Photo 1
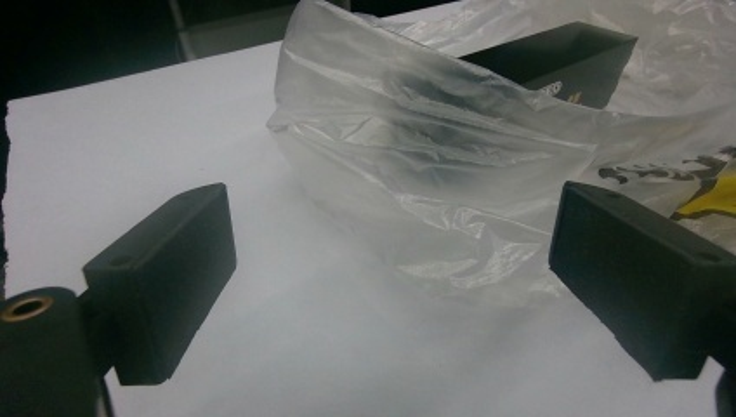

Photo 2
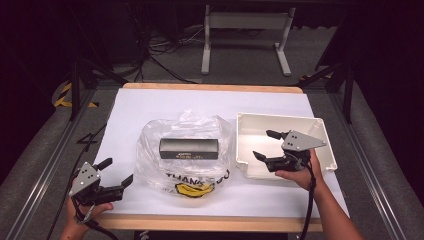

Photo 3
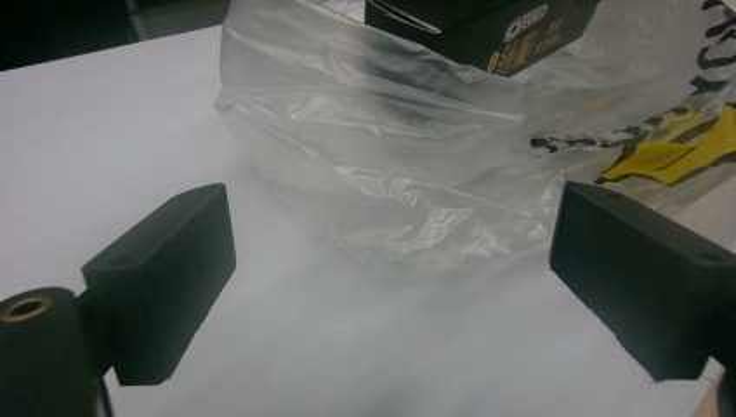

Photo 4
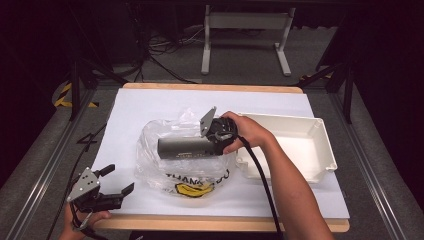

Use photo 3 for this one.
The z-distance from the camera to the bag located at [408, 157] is 174 mm.
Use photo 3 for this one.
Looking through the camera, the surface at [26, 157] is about 247 mm away.
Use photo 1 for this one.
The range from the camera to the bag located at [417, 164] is 169 mm.
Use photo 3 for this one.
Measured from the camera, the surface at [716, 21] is 238 mm away.
